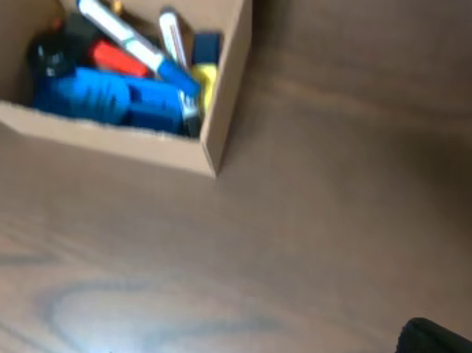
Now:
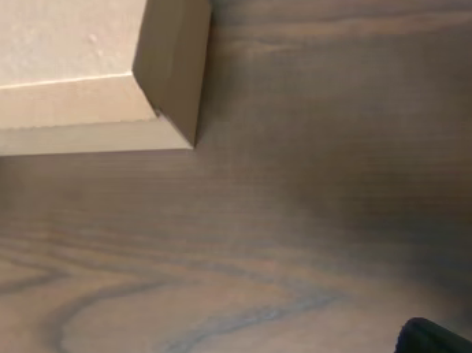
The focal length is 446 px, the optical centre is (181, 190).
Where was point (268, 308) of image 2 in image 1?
[226, 323]
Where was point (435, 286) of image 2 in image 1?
[347, 331]
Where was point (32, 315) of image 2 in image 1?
[26, 288]
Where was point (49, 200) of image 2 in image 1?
[49, 188]
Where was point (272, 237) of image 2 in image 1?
[239, 268]
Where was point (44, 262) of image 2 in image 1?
[40, 244]
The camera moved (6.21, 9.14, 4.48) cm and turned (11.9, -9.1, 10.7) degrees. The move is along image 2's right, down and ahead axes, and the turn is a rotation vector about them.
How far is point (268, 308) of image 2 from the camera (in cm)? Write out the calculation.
Same point in image 1: (226, 323)
Lens distortion: small
Corrected for the turn = (226, 323) rotated by (-11.9, 9.1, -10.7) degrees = (343, 419)
Shift in y = 419 − 308 = 111 px
Pixels from centre = 419 − 190 = 229 px
Depth = (focal length × move down − pixels from centre × move ahead) ÷ shift = (446 × 9.14 − 229 × 4.48) ÷ 111 = (4076.44 − 1025.92) ÷ 111 = 3050.52 ÷ 111 = 27.5 cm
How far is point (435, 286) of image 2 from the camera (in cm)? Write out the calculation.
Same point in image 1: (347, 331)
Lens distortion: small
Corrected for the turn = (347, 331) rotated by (-11.9, 9.1, -10.7) degrees = (492, 411)
Shift in y = 411 − 286 = 125 px
Pixels from centre = 411 − 190 = 221 px
Depth = (focal length × move down − pixels from centre × move ahead) ÷ shift = (446 × 9.14 − 221 × 4.48) ÷ 125 = (4076.44 − 990.08) ÷ 125 = 3086.36 ÷ 125 = 24.7 cm
